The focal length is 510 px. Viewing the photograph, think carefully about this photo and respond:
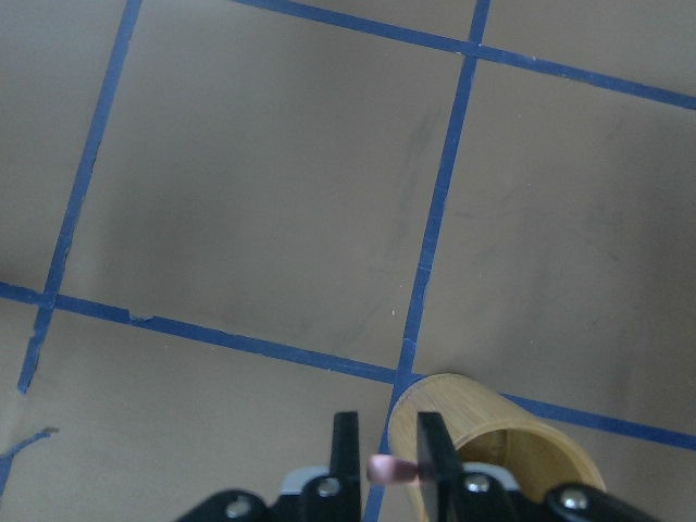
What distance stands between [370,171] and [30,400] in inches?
10.78

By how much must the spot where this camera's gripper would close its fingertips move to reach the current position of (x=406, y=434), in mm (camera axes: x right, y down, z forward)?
(20, 41, 127)

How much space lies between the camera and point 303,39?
0.356 metres

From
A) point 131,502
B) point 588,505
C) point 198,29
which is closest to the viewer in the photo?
point 588,505

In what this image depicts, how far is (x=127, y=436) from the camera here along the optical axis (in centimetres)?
33.3

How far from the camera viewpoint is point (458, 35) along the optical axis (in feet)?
1.181

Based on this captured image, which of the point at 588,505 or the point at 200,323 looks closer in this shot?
the point at 588,505

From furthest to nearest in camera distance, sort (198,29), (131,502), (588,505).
(198,29), (131,502), (588,505)

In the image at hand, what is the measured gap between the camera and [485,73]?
1.175 feet

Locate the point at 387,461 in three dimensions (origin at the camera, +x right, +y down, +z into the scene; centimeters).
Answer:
(1.1, 5.9, 14.9)

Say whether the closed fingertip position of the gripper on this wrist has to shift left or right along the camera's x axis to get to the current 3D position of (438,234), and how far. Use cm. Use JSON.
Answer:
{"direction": "right", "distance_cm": 4.9}

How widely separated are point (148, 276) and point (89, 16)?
188 millimetres

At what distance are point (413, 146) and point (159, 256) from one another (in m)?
0.190

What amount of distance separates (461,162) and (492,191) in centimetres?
2.9

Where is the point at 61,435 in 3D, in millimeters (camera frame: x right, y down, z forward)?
(-190, 115, 332)

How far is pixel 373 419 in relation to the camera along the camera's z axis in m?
0.339

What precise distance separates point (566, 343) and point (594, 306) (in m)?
0.032

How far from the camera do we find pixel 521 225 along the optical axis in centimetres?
35.1

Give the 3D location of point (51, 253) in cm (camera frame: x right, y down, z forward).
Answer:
(-20.1, -0.5, 34.1)

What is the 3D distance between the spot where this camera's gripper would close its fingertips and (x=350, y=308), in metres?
0.186

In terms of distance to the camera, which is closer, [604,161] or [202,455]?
[202,455]

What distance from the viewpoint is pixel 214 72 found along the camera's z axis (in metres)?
0.353

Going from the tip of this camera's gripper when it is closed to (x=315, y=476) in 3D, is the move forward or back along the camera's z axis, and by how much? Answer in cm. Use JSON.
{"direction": "back", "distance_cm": 4.1}

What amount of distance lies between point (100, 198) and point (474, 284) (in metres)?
0.262

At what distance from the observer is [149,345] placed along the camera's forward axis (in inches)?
13.30

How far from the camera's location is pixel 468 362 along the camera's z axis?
343 millimetres

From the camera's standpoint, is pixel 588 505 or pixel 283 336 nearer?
pixel 588 505
